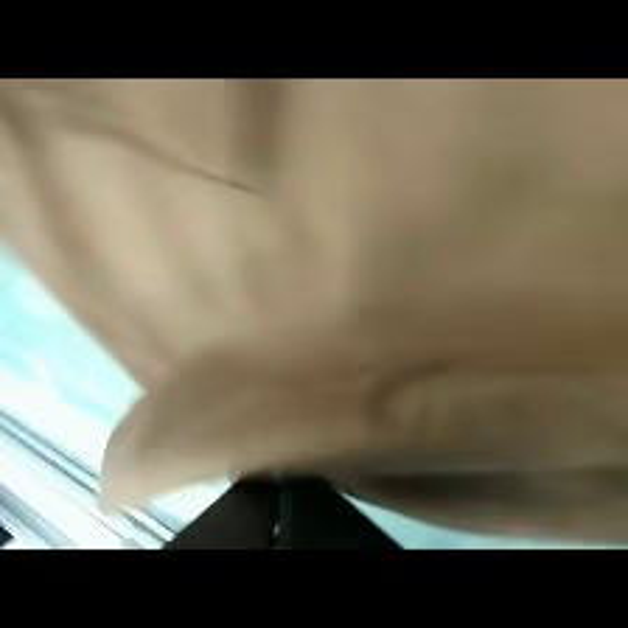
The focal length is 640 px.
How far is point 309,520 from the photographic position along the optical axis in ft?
0.478
